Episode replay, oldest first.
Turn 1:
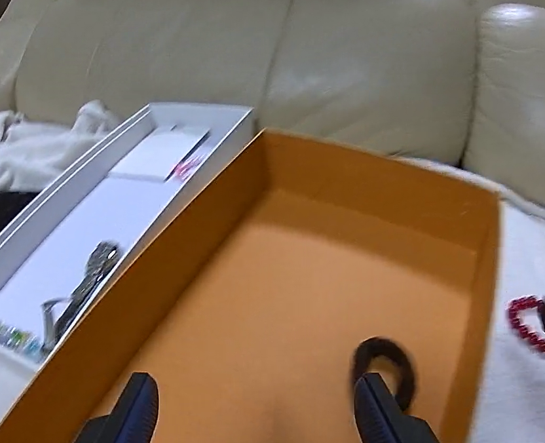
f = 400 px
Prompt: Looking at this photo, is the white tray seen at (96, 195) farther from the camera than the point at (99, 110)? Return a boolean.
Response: False

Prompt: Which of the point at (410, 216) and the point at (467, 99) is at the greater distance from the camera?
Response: The point at (467, 99).

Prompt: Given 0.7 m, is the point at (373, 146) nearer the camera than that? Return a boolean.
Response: True

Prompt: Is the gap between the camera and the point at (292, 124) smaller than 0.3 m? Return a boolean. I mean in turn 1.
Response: False

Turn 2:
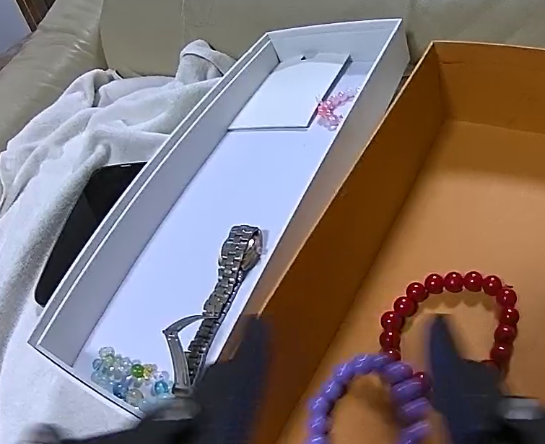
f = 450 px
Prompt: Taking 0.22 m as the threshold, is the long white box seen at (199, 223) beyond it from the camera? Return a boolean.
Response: True

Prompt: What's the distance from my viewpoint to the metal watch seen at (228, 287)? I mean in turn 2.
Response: About 0.241 m.

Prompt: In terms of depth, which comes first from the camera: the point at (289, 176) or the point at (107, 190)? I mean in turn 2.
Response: The point at (289, 176).

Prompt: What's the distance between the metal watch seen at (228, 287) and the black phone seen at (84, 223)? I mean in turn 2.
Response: About 0.157 m.

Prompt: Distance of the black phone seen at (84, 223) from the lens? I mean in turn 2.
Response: About 0.330 m.

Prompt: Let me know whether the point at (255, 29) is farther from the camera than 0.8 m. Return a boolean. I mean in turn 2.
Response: False

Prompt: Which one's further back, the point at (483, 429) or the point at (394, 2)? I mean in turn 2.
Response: The point at (394, 2).

